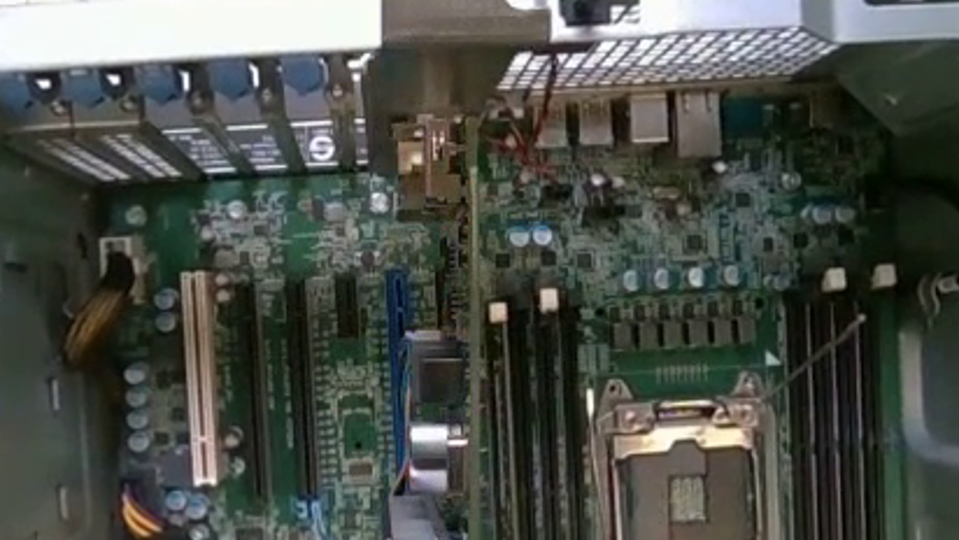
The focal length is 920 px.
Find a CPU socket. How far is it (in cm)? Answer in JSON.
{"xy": [683, 469], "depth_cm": 37.7}
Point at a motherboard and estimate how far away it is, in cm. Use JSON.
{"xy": [690, 534], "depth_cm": 37.8}
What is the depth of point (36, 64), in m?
0.226
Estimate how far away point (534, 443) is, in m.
0.377
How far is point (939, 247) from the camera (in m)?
0.350
